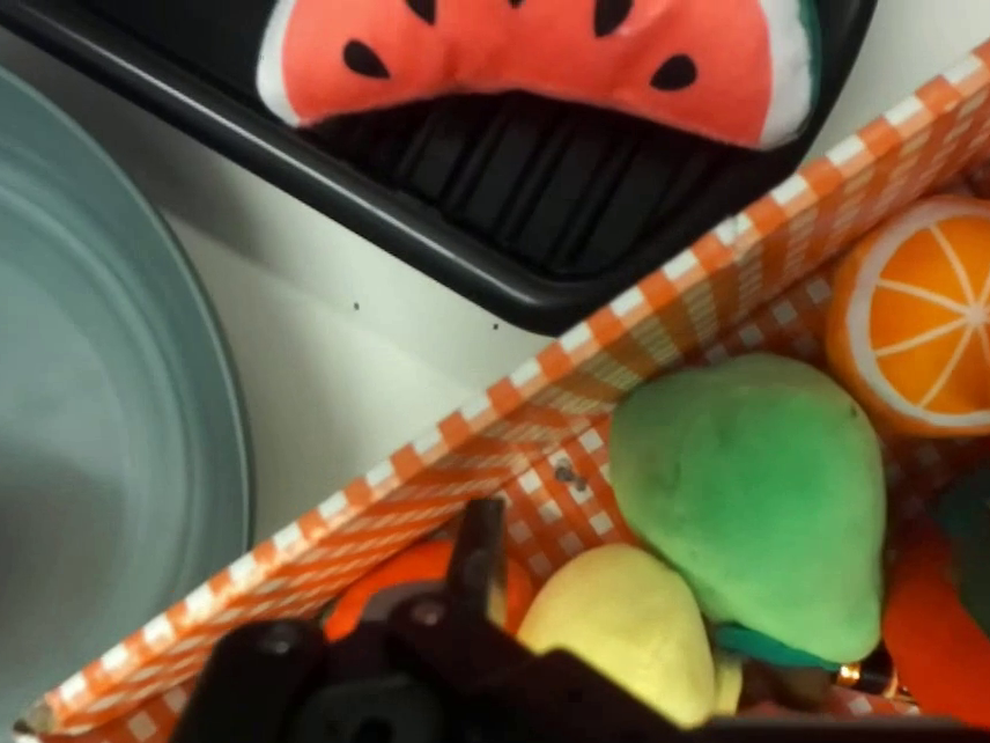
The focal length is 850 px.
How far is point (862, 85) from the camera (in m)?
0.230
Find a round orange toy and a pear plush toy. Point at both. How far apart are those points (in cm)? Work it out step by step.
Round orange toy: at (936, 273), depth ≈ 18.4 cm
Pear plush toy: at (745, 455), depth ≈ 18.1 cm
Difference across the image ≈ 5.8 cm
Depth difference = 18.4 - 18.1 = 0.3 cm
Distance = √(difference across the image² + depth difference²) = √(5.8² + 0.3²) = 5.8 cm
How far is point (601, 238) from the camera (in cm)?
24.0
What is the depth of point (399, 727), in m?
0.115
